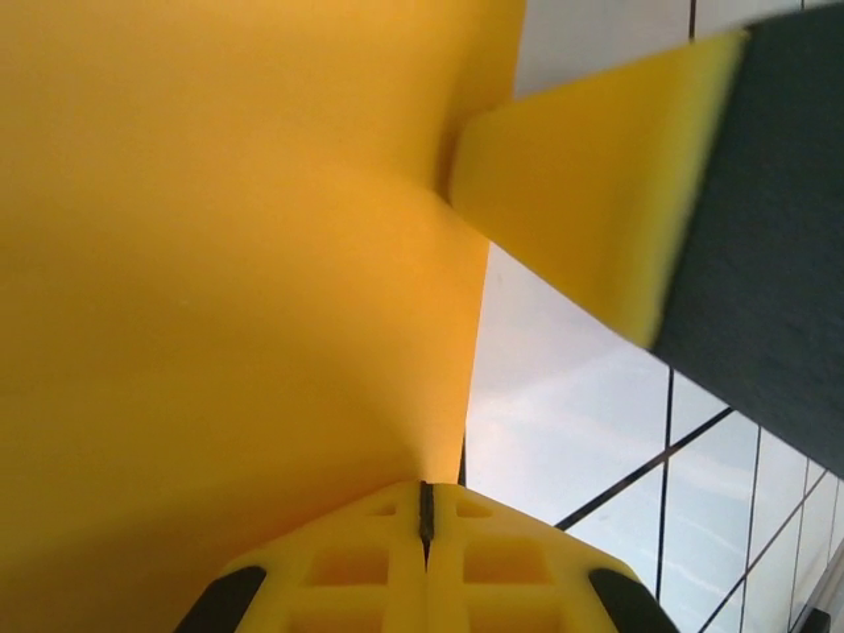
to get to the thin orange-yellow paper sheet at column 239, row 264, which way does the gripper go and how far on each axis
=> left: 1.0 inches / up: 1.9 inches / back: 0.0 inches
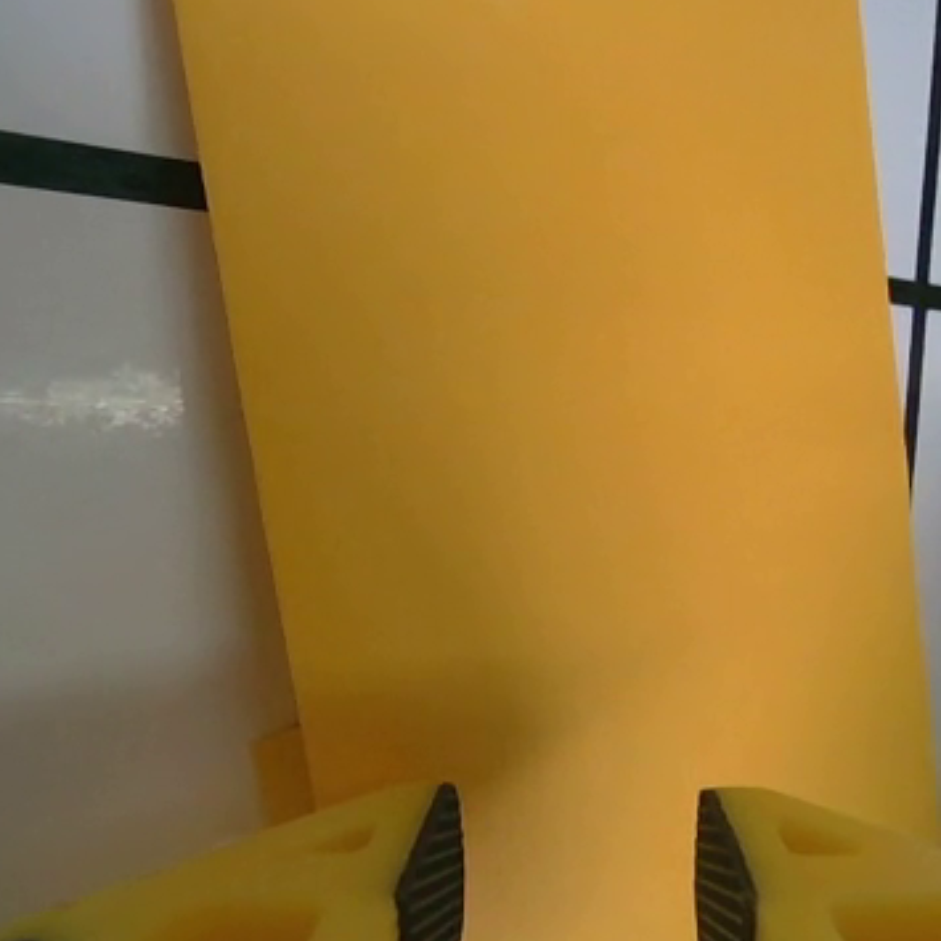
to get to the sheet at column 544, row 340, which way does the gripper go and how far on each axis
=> left: 0.2 inches / up: 1.3 inches / forward: 1.5 inches
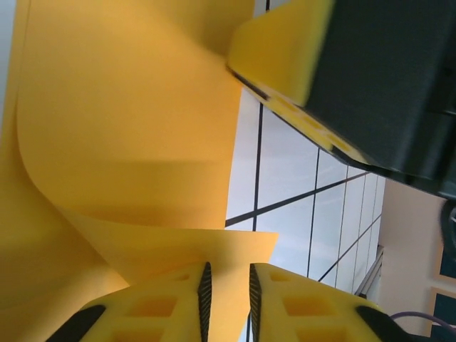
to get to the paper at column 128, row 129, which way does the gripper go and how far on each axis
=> left: 1.4 inches / up: 1.6 inches / forward: 1.1 inches
